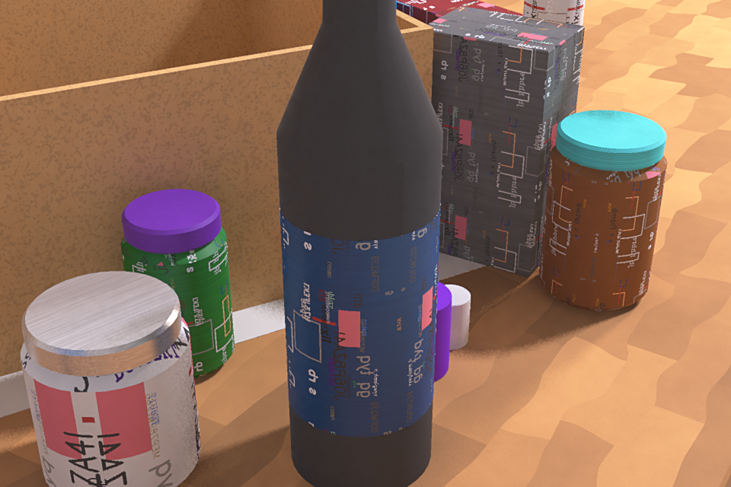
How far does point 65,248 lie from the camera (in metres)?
0.599

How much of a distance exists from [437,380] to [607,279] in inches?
5.34

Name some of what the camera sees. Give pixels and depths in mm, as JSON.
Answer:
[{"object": "jar", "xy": [187, 263], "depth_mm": 569}]

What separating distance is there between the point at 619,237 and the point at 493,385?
0.127 metres

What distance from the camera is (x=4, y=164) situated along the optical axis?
1.838 feet

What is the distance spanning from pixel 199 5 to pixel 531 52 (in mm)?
357

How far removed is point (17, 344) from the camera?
24.05 inches

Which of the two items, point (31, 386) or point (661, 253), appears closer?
point (31, 386)

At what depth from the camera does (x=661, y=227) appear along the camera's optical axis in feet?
2.564

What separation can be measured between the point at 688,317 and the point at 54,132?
1.351ft

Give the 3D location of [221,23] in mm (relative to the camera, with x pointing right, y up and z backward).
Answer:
(-127, 193, -901)

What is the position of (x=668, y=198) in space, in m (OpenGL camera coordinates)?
(0.243, 0.036, -0.823)

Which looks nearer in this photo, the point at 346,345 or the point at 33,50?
the point at 346,345

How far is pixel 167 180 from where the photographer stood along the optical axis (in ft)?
2.008

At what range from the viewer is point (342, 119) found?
43.3 cm

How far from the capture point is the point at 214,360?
608 millimetres

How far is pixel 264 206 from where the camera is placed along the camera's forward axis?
2.142 ft
